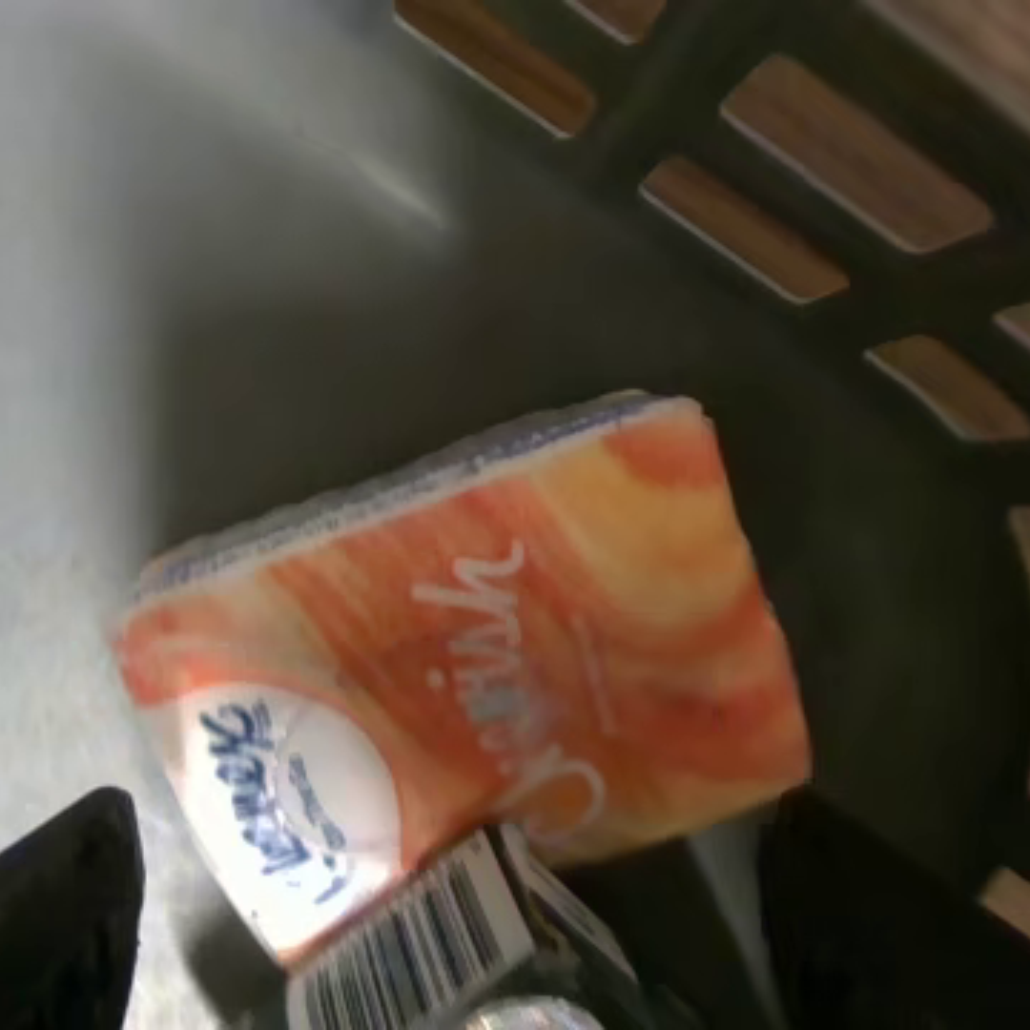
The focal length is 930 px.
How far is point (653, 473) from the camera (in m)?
0.105
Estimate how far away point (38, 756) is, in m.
0.129
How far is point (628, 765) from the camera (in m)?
0.107
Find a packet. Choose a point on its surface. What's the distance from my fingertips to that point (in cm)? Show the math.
Where the fingertips would meet: pixel (436, 845), depth: about 9.5 cm
Packet: pixel (467, 648), depth: about 10.5 cm
Forward = object depth - fingertip depth = 10.5 - 9.5 = 1.0 cm
Right of the fingertips: about 0.3 cm
Down from the fingertips: about -1.9 cm
Total distance = sqrt(forward^2 + right^2 + down^2) = sqrt(1.0^2 + 0.3^2 + (-1.9)^2) = 2.2 cm
